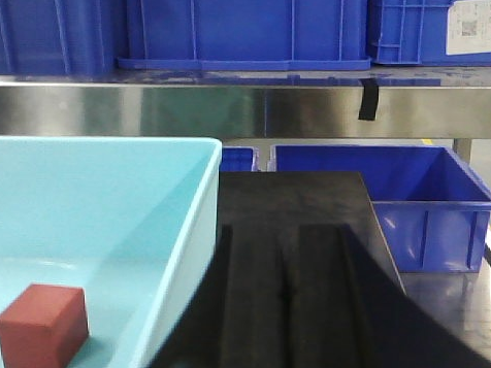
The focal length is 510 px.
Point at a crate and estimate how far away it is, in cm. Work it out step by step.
Pixel: (223, 3)
Edge pixels: (126, 2), (364, 5)
Apparent size = sqrt((364 - 126)**2 + (5 - 2)**2) = 238 px
Real size ~ 31.8 cm
Distance from the camera = focal length * real size / apparent size = 510 * 31.8 / 238 = 68.1 cm
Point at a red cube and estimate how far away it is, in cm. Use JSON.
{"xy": [41, 328], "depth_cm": 28.0}
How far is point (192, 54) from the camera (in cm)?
69.6
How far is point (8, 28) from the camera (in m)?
0.58
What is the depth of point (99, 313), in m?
0.34
